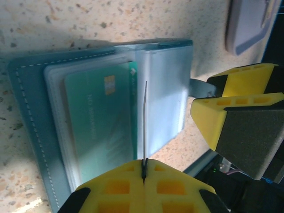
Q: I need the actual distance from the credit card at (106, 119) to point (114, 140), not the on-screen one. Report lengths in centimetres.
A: 1.9 cm.
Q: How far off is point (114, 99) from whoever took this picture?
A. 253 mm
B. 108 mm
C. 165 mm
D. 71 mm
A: B
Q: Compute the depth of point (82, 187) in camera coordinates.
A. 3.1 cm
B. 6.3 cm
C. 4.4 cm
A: B
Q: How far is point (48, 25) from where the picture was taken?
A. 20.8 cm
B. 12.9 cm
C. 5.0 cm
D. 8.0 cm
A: D
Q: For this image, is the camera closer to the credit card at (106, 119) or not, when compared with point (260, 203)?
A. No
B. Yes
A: B
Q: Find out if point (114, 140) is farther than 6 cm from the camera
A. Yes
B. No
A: A
